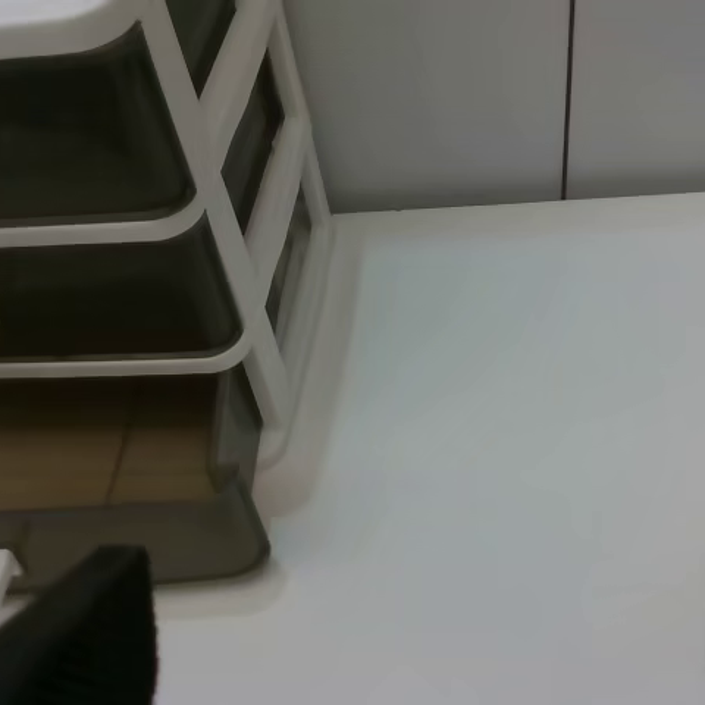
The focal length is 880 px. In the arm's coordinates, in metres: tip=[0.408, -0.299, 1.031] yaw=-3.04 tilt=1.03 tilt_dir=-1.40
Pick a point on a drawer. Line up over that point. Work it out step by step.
Drawer: at (94, 522)
Going straight down, the gripper lands: below the picture
Gap right in the picture ~ -0.186 m
Gap up in the picture ~ 0.148 m
Picture right, in the arm's axes = (cos(yaw), sin(yaw)) = (cos(-3.04), sin(-3.04)) = (-0.995, -0.101)
Picture up, in the arm's axes = (-sin(yaw), cos(yaw)) = (0.101, -0.995)
Move = gap right * picture right + gap up * picture up = -0.186 * (-0.995, -0.101) + 0.148 * (0.101, -0.995) = (0.200, -0.128) m
New position = tip + move = (0.408, -0.299) + (0.200, -0.128) = (0.608, -0.427) m
Length of the move = sqrt(0.200**2 + (-0.128)**2) = 0.237 m
Lined up already (within 0.02 m)? 0.237 >= 0.02, so no
